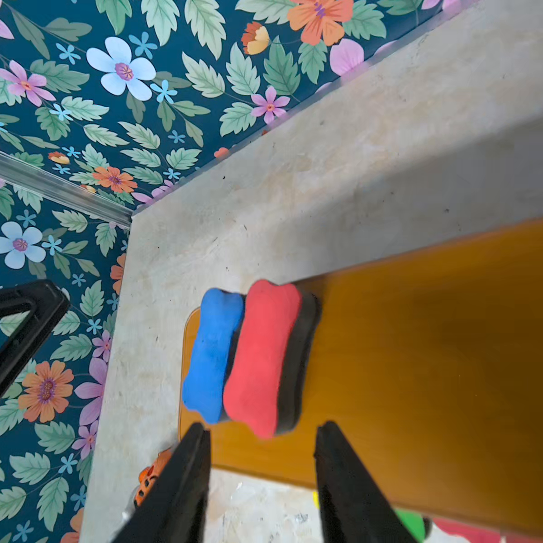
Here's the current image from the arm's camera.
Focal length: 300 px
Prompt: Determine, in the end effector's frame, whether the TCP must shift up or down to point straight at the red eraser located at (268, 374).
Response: It's down in the gripper's frame.

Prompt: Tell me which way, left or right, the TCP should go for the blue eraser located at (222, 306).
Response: The blue eraser located at (222, 306)? left.

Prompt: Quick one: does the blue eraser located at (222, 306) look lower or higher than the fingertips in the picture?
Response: The blue eraser located at (222, 306) is higher in the picture.

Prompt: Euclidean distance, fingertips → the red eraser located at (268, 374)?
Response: Looks like 5.5 cm.

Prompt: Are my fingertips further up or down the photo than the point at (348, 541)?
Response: In the photo, the fingertips appear further up.

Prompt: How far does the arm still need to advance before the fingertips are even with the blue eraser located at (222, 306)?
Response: 9.1 cm from the fingertips.

